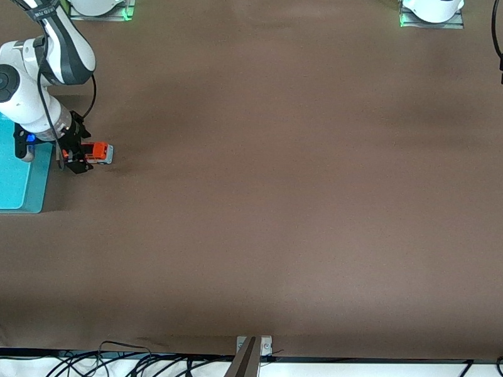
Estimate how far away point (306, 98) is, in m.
1.163
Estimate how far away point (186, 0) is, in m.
1.270
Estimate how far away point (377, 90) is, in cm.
117.3
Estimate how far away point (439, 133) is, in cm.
113.0
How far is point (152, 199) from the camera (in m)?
1.074
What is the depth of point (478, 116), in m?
1.148
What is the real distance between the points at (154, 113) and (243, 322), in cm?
60.4
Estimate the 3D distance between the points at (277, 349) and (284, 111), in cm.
61.1
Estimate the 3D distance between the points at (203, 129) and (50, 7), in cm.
49.4
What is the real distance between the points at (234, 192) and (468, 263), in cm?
61.5
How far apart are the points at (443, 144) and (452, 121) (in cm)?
7.5
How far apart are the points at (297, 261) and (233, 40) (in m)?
0.663
